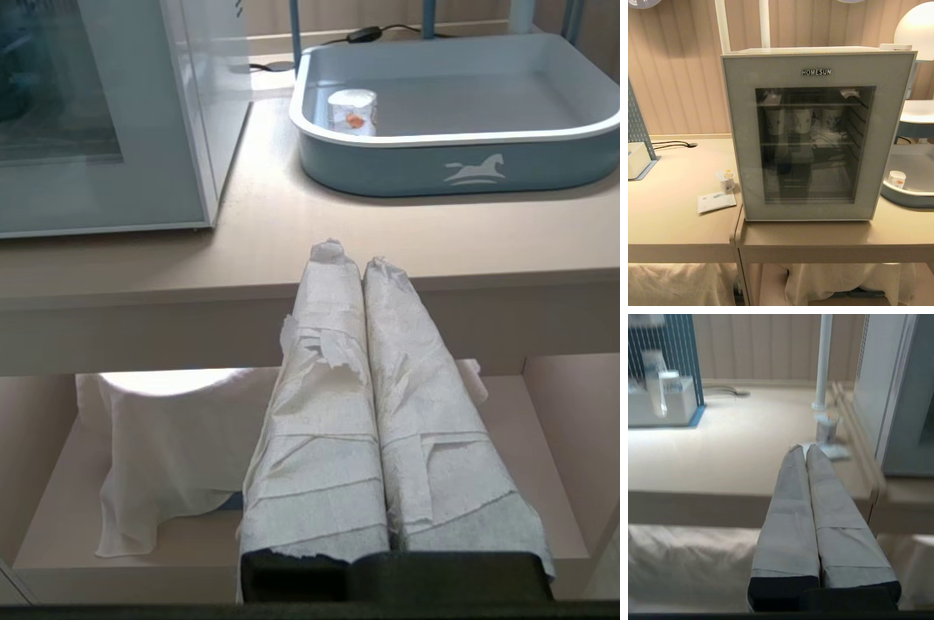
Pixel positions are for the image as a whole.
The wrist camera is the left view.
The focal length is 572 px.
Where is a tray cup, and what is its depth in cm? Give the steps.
Pixel: (352, 111)
Edge pixels: (330, 112), (375, 112)
Size in pixels = 375 - 330 = 45 px
Actual size ≈ 4.6 cm
Depth = focal length · actual size / size in pixels = 572 · 4.6 / 45 = 58.5 cm
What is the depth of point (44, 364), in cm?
52.6
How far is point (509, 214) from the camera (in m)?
0.515
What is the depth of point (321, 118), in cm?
66.4
